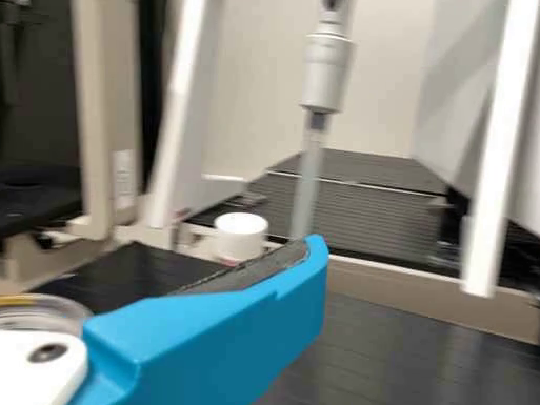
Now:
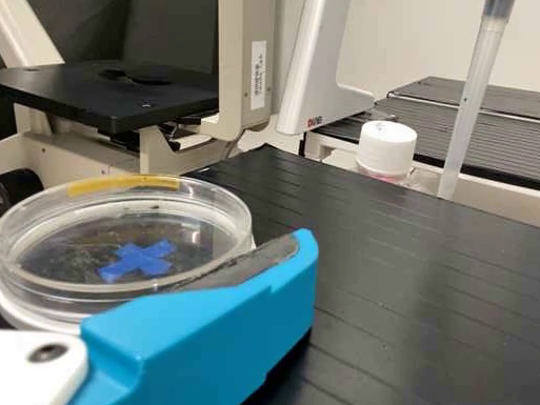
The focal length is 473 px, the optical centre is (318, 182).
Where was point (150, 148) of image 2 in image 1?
[17, 254]
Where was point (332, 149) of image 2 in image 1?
[203, 236]
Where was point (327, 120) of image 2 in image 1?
[199, 209]
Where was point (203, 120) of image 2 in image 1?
[72, 222]
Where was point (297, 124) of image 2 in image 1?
[164, 219]
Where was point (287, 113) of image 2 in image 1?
[153, 210]
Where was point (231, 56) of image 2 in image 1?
[95, 166]
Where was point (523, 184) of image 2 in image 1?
[360, 257]
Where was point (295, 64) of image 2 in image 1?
[159, 167]
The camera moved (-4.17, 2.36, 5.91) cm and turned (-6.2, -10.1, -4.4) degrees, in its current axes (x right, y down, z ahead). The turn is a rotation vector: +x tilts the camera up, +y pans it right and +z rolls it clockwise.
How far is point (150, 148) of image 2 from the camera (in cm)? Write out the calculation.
Match in image 1: (17, 254)
Lens distortion: small
Corrected for the turn = (17, 254) rotated by (6.2, 10.1, 4.4) degrees = (123, 180)
Shift in y = 180 - 148 = 32 px
Pixels from centre = 180 - 182 = -2 px
Depth = (focal length · move down - pixels from centre · move ahead) / shift = (473 · 2.36 - (-2) · 5.91) / 32 = (1116.28 - (-11.82)) / 32 = 1128.1 / 32 = 35.3 cm
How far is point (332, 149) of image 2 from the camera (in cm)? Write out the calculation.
Match in image 1: (203, 236)
Lens distortion: small
Corrected for the turn = (203, 236) rotated by (6.2, 10.1, 4.4) degrees = (287, 178)
Shift in x = 287 - 332 = -45 px
Pixels from centre = 287 - 318 = -31 px
Depth = (focal length · move right - pixels from centre · move ahead) / shift = (473 · (-4.17) - (-31) · 5.91) / (-45) = (-1972.41 - (-183.21)) / (-45) = -1789.2 / (-45) = 39.8 cm
